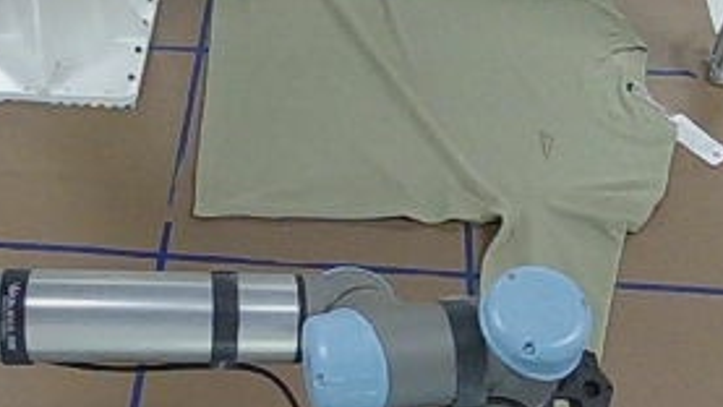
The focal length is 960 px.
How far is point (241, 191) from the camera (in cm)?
131.0
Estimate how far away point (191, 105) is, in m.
1.41
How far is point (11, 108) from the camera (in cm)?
140.4
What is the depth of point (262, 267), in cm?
124.0
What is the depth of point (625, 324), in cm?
119.2
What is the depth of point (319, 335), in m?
0.66
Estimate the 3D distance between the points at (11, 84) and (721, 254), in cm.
101.5
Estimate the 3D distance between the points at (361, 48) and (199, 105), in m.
0.27
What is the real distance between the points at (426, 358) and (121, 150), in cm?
81.7
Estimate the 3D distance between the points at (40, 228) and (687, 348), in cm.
83.6
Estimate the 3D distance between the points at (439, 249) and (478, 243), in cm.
5.2
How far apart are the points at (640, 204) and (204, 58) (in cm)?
66.5
